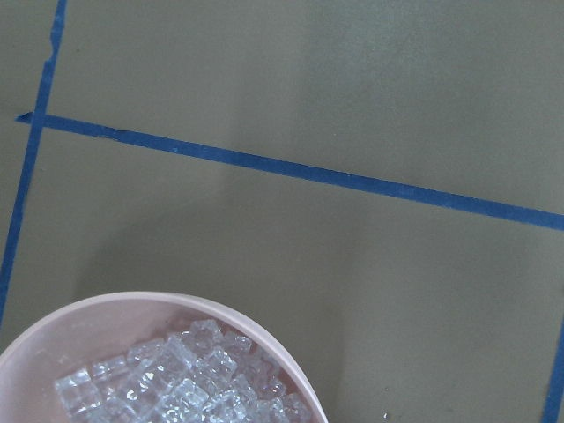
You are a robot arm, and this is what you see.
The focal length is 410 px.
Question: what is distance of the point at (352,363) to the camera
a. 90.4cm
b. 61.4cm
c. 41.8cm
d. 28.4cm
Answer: d.

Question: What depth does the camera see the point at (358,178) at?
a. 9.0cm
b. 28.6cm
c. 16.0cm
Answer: b.

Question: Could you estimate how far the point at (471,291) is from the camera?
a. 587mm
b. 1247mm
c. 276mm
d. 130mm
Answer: c.

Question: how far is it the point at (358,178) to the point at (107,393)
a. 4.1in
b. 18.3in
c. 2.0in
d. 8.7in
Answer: d.

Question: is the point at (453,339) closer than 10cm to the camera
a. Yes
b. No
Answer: b.

